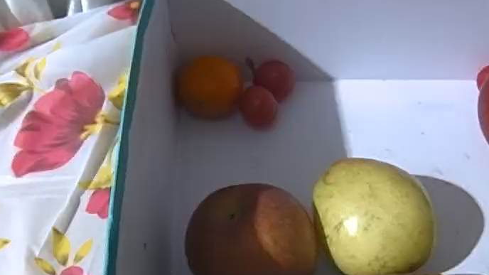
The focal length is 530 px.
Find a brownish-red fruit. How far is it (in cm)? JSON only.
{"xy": [249, 238], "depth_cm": 23.9}
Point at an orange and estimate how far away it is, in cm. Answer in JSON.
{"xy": [210, 84], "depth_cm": 33.1}
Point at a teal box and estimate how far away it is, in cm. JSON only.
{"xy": [388, 36], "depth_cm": 32.3}
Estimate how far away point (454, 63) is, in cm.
33.6
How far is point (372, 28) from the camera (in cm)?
31.9
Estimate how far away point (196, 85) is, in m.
0.332
